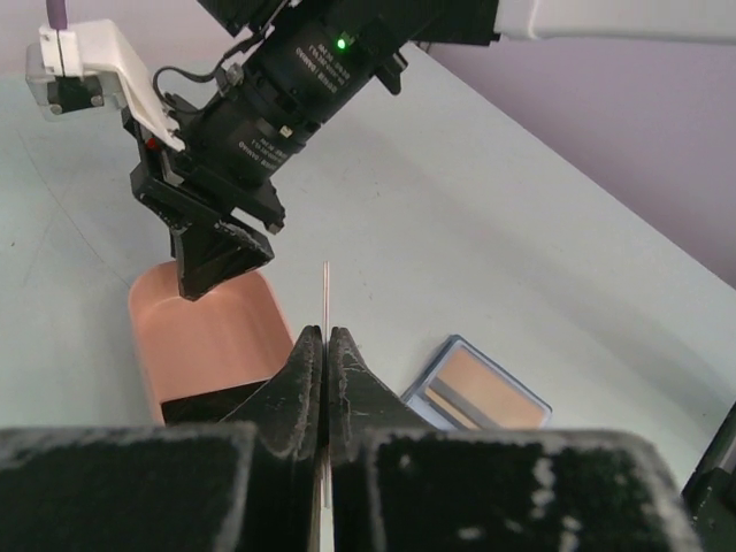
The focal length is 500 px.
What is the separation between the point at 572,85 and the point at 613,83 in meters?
0.061

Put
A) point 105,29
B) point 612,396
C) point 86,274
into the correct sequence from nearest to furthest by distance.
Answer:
point 105,29 < point 86,274 < point 612,396

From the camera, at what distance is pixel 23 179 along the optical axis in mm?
413

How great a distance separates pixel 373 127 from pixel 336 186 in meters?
0.155

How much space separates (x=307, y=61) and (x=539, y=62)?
0.678 m

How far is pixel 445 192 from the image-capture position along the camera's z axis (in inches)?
24.13

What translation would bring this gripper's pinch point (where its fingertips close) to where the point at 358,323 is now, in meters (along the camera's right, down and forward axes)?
(0.003, 0.023, 0.283)

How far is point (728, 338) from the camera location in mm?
602

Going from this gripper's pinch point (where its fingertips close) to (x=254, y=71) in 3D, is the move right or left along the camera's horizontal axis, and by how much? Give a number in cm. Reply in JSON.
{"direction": "left", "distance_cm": 4.8}

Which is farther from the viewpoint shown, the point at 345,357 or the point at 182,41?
the point at 182,41

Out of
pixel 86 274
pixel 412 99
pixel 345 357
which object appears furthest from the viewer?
pixel 412 99

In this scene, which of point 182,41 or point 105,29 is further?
point 182,41

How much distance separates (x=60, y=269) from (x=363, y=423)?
1.237 ft

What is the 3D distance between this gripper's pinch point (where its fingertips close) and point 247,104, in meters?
0.167

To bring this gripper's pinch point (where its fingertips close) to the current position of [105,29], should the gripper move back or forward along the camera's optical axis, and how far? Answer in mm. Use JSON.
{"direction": "forward", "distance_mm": 84}

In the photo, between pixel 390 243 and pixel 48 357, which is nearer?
pixel 48 357

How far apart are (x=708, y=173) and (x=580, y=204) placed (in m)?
0.181

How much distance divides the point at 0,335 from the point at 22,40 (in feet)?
1.125

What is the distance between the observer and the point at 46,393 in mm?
306

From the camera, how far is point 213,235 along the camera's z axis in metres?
0.301

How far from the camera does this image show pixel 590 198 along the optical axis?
0.723 metres

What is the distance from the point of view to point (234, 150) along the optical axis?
270 millimetres

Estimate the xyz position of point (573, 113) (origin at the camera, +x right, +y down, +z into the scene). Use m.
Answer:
(0.322, -0.256, 0.801)

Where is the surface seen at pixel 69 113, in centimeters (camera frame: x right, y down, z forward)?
(-14.6, -8.0, 23.1)

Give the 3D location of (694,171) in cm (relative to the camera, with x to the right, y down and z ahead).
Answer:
(45.4, -14.5, 72.0)

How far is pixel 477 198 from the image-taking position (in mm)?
628

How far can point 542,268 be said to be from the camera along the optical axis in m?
0.573
